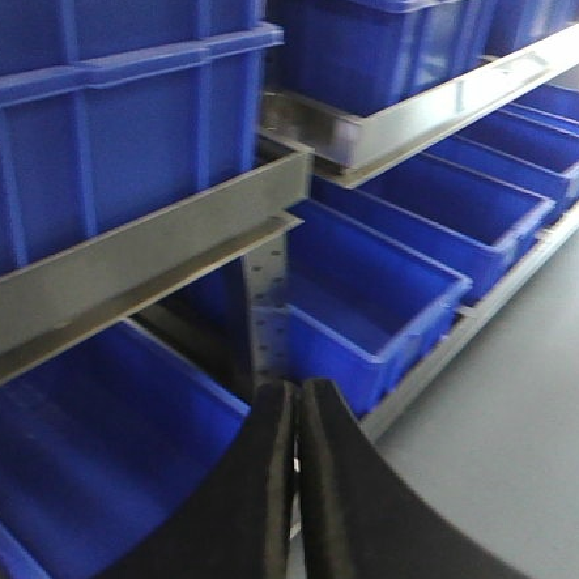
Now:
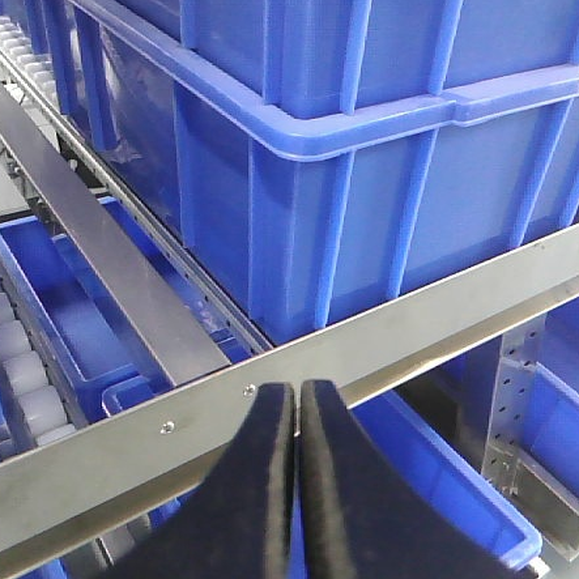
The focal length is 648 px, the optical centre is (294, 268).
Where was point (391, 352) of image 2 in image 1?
[101, 287]
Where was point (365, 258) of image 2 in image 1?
[49, 205]
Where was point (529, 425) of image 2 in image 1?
[295, 361]
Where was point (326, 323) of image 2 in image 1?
[25, 264]
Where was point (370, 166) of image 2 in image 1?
[30, 125]
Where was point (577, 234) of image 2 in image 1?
[256, 179]
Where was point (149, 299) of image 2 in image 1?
out of view
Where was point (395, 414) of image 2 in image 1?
[168, 366]
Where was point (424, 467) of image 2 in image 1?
[202, 411]
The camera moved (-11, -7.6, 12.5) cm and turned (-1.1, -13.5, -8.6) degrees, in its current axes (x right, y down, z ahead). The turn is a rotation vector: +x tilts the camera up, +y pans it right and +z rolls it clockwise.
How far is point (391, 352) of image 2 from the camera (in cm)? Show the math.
In image 1: (101, 287)
Lens distortion: small
Without the rotation = (101, 287) rotated by (1.1, 13.5, 8.6) degrees = (259, 257)
Shift in x = 259 - 391 = -132 px
Pixels from centre = 259 - 294 = -35 px
Depth = (focal length * move right - pixels from centre * move ahead) / shift = (648 * (-11) - (-35) * 12.5) / (-132) = (-7128 - (-437.5)) / (-132) = -6690.5 / (-132) = 50.7 cm
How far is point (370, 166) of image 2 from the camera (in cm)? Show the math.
In image 1: (30, 125)
Lens distortion: small
Without the rotation = (30, 125) rotated by (1.1, 13.5, 8.6) degrees = (217, 96)
Shift in x = 217 - 370 = -153 px
Pixels from centre = 217 - 294 = -77 px
Depth = (focal length * move right - pixels from centre * move ahead) / shift = (648 * (-11) - (-77) * 12.5) / (-153) = (-7128 - (-962.5)) / (-153) = -6165.5 / (-153) = 40.3 cm
